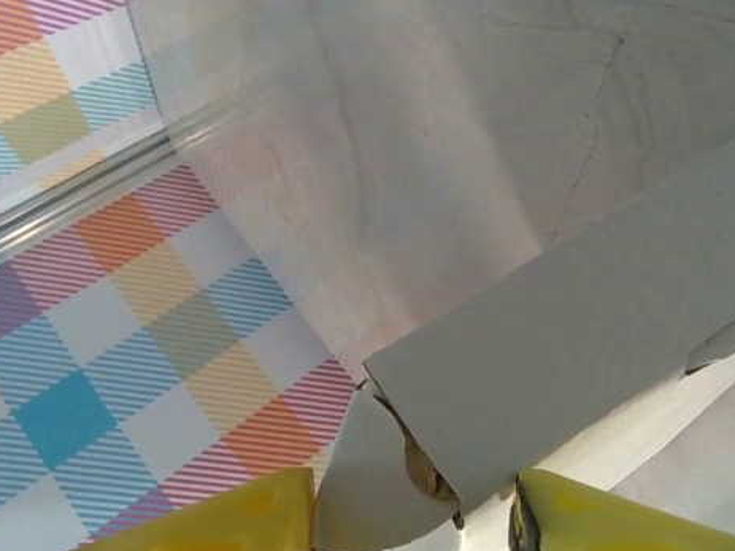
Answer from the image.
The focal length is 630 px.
Could you check which is nearer to the camera, the point at <319, 339> or the point at <664, 373>? Return JSON.
Answer:
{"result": "point at <664, 373>"}
From this vantage point, how far off is the point at <34, 37>, in m? Return JSON.
Answer:
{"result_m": 0.621}
Guess how far the point at <307, 535> is from the lens. Measure in m. Return JSON.
Answer:
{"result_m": 0.078}
